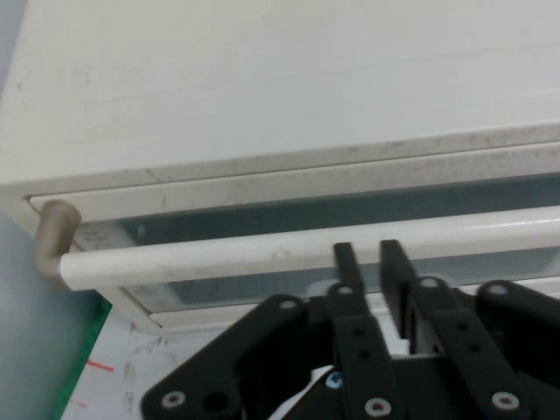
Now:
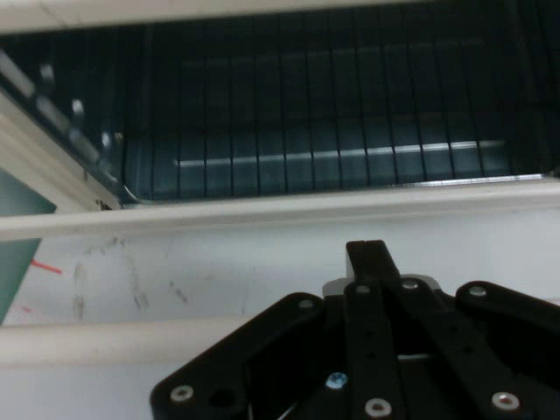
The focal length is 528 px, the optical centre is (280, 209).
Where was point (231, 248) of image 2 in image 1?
hidden
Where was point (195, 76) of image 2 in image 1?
hidden
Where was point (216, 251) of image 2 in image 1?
hidden
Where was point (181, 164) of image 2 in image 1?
hidden
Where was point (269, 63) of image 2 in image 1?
hidden
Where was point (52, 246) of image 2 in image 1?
[105, 346]
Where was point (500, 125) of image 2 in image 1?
hidden
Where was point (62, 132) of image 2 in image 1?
hidden
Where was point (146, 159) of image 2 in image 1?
hidden
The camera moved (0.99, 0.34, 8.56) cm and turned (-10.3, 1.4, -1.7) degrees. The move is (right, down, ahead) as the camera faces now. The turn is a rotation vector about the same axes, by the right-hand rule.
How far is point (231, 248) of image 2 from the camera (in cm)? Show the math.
Match in image 1: hidden, so can't triangulate
Depth ~ 50.3 cm
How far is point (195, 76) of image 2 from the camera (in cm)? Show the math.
Match in image 1: hidden, so can't triangulate
Depth ~ 52.0 cm
